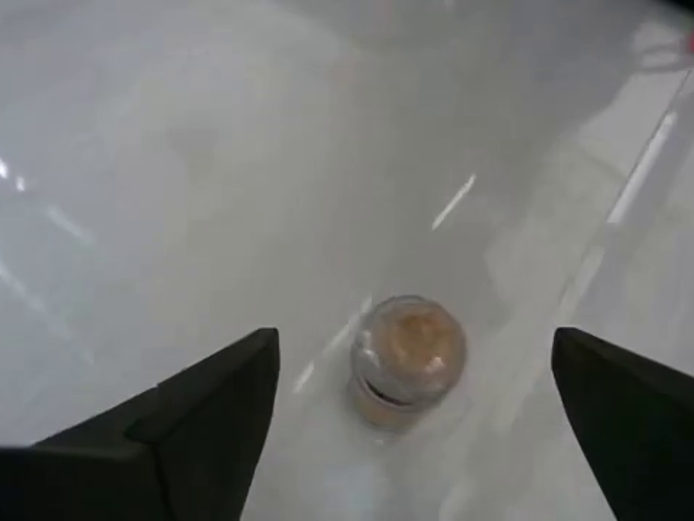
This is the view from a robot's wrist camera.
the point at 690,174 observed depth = 28.1 cm
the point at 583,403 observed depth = 9.0 cm
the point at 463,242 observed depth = 23.8 cm
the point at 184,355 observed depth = 20.0 cm
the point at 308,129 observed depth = 26.7 cm
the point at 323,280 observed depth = 22.1 cm
